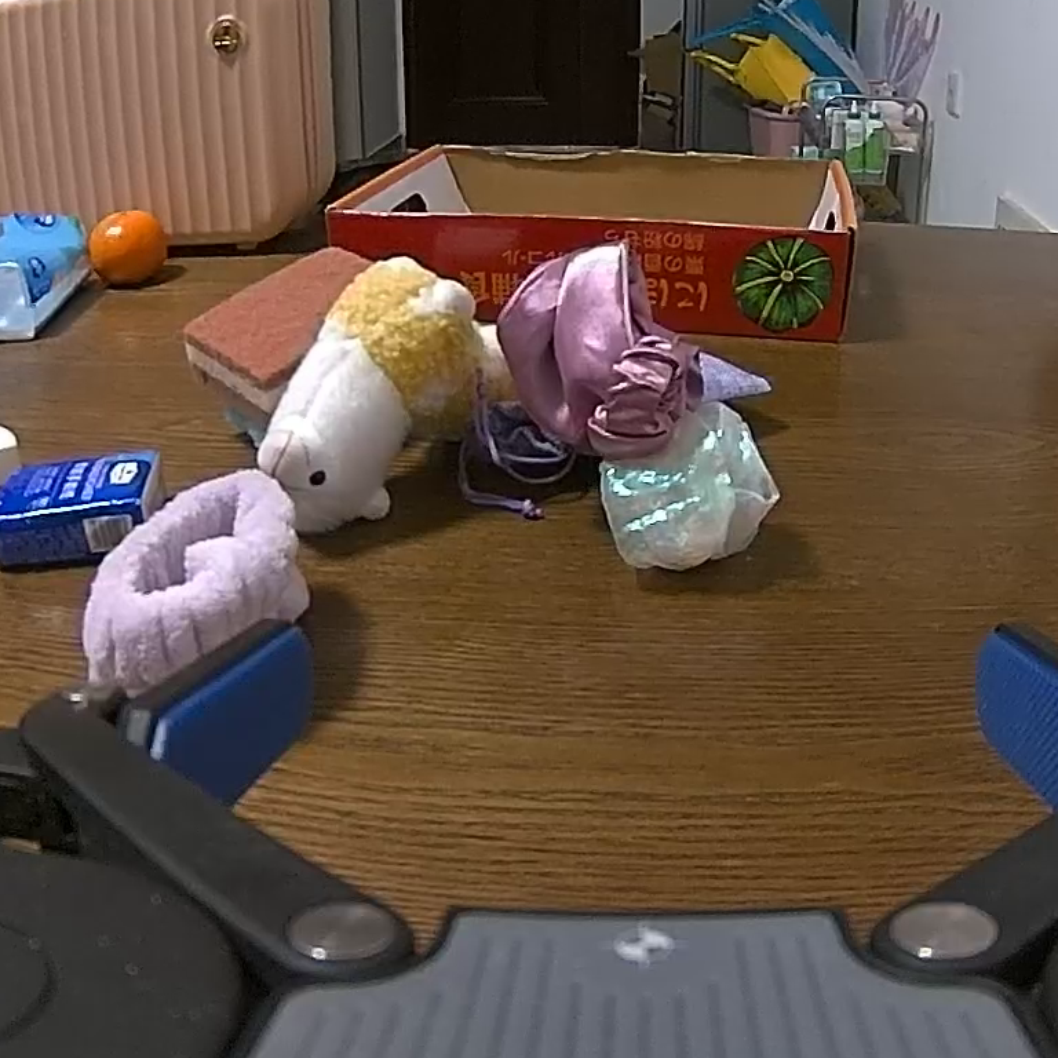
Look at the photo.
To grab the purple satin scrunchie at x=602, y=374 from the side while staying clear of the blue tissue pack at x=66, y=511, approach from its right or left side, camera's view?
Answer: right
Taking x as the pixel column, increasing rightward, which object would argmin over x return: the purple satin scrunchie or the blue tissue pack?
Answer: the blue tissue pack
